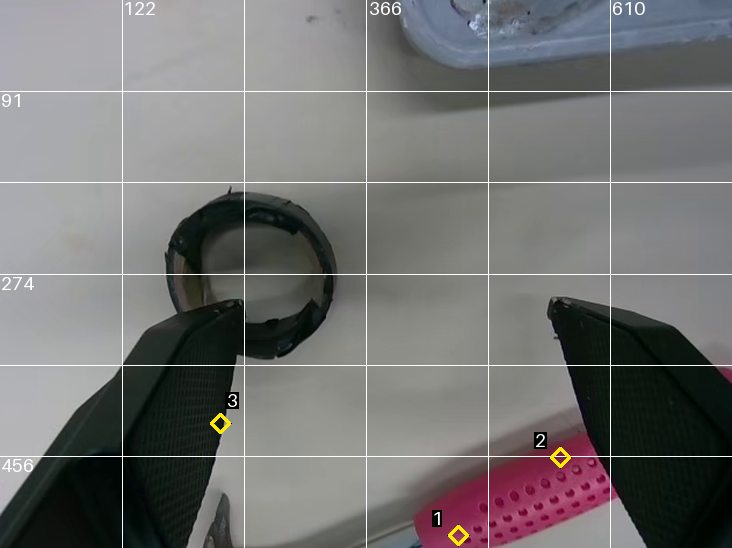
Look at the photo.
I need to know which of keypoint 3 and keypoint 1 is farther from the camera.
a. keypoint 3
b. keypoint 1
b. keypoint 1
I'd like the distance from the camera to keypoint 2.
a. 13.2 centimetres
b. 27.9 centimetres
a. 13.2 centimetres
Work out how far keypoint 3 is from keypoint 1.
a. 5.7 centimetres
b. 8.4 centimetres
b. 8.4 centimetres
